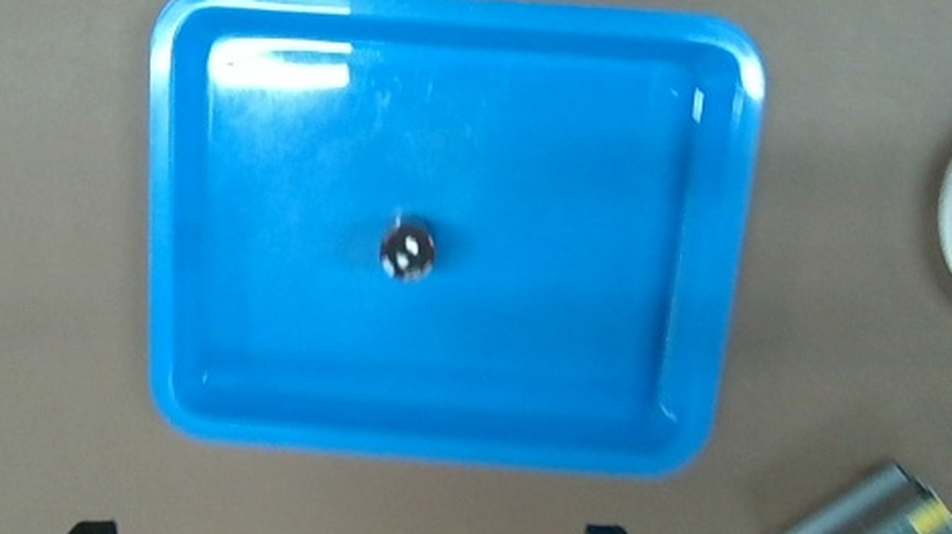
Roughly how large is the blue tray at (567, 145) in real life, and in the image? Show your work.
True size ≈ 33.8 cm
Edge pixels: (151, 204), (738, 251)
Apparent size = √((738 − 151)² + (251 − 204)²) = 589 px
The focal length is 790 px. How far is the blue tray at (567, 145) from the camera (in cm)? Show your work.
Distance = focal length × true size ÷ apparent size = 790 × 33.8 ÷ 589 = 45.3 cm
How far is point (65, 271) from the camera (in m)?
0.489
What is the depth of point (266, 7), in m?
0.428
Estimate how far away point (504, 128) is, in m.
0.461
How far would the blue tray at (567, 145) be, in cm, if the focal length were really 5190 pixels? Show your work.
Distance = focal length × true size ÷ apparent size = 5190 × 33.8 ÷ 589 = 297.8 cm
